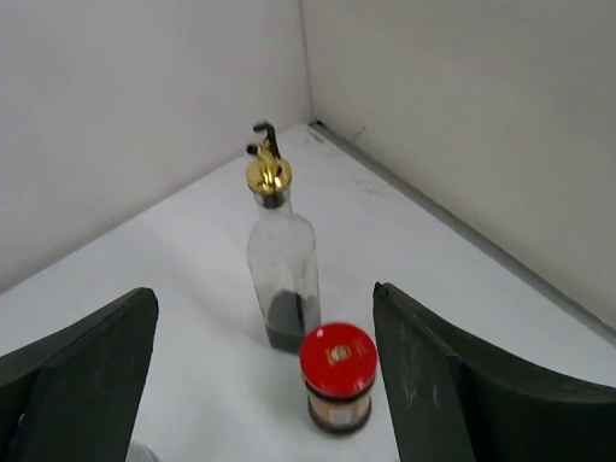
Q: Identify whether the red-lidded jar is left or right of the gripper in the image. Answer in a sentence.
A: Compared with the jaws, the red-lidded jar is off to the right.
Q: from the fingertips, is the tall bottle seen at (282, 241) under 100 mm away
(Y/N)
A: N
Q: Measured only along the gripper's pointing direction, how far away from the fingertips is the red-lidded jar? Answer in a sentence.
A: Moving straight along its axis, the tool tip reaches the level of the red-lidded jar after 99 mm.
